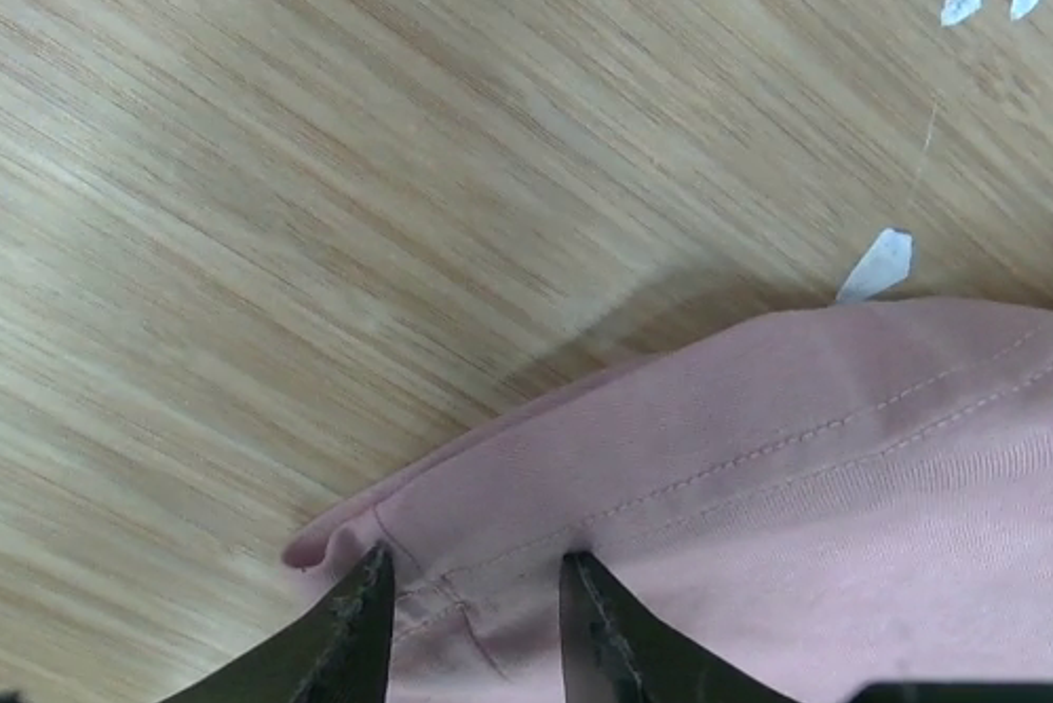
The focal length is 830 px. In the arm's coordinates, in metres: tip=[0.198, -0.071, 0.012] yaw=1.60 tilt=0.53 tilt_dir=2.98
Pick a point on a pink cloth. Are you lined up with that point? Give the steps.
Pink cloth: at (912, 488)
Going straight down, the gripper lands at: (480, 572)
Error right in the image ≈ 0.077 m
Error up in the image ≈ 0.016 m
Image right, in the arm's axes = (cos(yaw), sin(yaw)) = (cos(1.60), sin(1.60)) = (-0.029, 1.000)
Image up, in the arm's axes = (-sin(yaw), cos(yaw)) = (-1.000, -0.029)
Move = error right × image right + error up × image up = 0.077 × (-0.029, 1.000) + 0.016 × (-1.000, -0.029) = (-0.018, 0.077) m
New position = tip + move = (0.198, -0.071) + (-0.018, 0.077) = (0.180, 0.006) m
Distance to move = √((-0.018)² + 0.077²) = 0.079 m
Lined up (within 0.02 m)? 0.079 ≥ 0.02, so no
